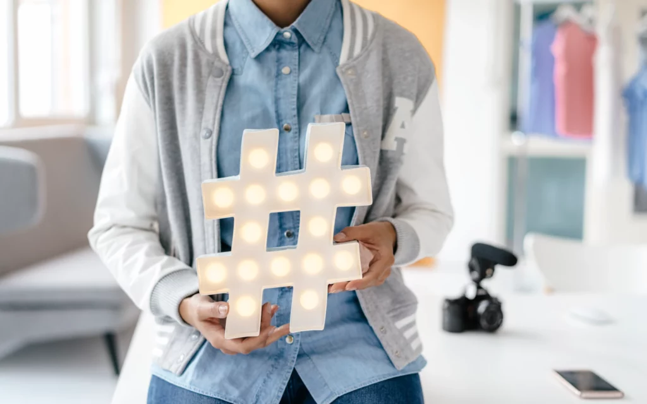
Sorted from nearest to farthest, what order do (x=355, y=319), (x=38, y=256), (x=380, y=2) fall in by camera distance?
1. (x=355, y=319)
2. (x=38, y=256)
3. (x=380, y=2)

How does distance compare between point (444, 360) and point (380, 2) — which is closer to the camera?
point (444, 360)

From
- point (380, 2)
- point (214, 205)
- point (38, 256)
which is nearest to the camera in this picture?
point (214, 205)

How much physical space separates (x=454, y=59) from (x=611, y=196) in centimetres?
134

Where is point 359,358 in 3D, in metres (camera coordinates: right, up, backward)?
(0.05, -0.23, -0.97)

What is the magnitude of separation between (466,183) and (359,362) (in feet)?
12.0

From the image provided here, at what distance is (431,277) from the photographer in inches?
162

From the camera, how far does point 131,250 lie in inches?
39.4

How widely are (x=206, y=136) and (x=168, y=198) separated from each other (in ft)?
0.40

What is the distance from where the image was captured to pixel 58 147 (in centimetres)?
296

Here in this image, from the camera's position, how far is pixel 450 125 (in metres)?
4.44

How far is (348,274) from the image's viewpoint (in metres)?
0.83

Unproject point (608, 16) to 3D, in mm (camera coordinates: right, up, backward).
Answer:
(1435, 938, -3316)

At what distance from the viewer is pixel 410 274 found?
11.8 ft

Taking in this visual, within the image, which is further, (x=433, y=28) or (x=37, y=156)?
(x=433, y=28)

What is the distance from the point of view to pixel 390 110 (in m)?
1.05

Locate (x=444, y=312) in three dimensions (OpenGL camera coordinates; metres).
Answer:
(0.27, -0.24, -1.45)

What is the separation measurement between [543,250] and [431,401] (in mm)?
1156

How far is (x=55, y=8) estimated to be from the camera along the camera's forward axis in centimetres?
385

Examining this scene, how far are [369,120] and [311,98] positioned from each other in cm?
10

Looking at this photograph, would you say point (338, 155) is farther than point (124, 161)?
No

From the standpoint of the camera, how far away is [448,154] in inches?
177

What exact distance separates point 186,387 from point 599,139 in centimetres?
313
